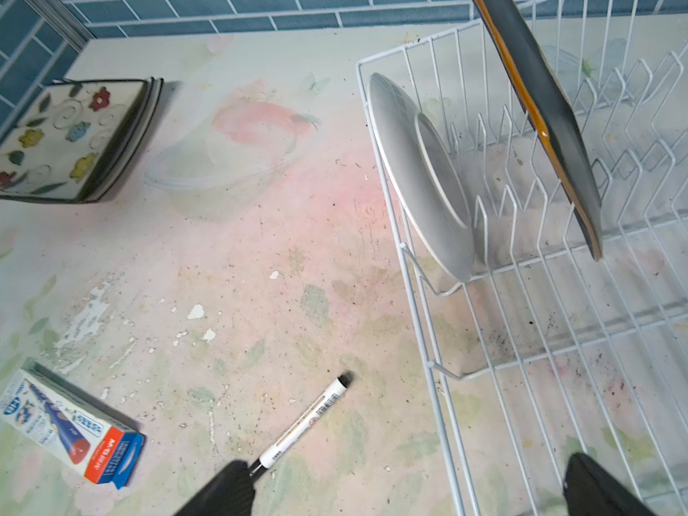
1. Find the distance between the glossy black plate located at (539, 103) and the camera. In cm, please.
15.8cm
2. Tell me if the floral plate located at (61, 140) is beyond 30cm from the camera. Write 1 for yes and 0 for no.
1
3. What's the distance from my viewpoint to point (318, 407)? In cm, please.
32.9cm
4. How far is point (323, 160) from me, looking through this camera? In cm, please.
47.3cm
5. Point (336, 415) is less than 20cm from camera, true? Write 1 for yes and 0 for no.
0
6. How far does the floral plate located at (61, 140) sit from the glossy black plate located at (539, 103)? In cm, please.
68.0cm
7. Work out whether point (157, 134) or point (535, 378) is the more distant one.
point (157, 134)
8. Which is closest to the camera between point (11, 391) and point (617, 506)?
point (617, 506)
